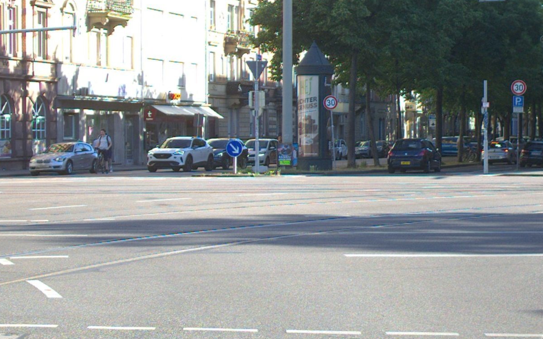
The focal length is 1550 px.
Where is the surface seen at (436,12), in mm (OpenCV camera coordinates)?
(7359, -6977, 68955)

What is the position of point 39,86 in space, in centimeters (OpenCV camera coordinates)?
(-1104, -393, 7356)

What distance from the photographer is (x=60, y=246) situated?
1801 cm

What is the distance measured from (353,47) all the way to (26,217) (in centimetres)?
4814

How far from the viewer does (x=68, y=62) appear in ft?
251

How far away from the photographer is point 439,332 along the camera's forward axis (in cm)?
1111

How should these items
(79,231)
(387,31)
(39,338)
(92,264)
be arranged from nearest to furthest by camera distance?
(39,338) < (92,264) < (79,231) < (387,31)

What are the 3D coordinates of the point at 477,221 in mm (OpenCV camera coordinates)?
(2993, 755, 22457)

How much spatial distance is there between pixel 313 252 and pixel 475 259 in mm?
1935

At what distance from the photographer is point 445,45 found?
2725 inches

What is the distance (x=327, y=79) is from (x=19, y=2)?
16.1 metres

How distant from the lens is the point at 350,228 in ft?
68.8

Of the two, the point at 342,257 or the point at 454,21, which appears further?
the point at 454,21

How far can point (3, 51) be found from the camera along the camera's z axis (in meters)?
70.0

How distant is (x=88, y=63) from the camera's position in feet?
258

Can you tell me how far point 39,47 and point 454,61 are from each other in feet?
65.6

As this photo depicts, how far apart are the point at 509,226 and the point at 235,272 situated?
297 inches

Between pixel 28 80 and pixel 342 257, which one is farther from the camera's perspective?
pixel 28 80

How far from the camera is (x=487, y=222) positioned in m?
22.5

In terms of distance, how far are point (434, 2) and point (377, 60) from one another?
542 cm

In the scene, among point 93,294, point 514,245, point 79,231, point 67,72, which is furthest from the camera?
point 67,72

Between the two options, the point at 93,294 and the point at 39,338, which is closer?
the point at 39,338

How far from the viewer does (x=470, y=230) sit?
20688 millimetres
